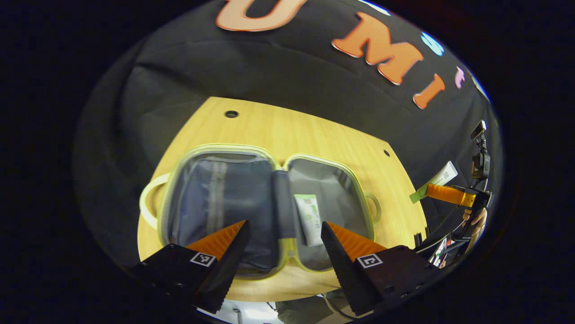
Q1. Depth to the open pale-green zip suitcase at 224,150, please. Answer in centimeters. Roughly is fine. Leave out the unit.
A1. 29

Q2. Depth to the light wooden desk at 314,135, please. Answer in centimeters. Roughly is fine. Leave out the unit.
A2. 56

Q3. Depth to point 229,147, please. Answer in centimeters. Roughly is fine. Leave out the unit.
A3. 29

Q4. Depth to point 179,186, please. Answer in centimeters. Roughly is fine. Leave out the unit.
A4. 22

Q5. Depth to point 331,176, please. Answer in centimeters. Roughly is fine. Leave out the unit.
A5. 40

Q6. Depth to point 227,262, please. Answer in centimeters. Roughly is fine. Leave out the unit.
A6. 7

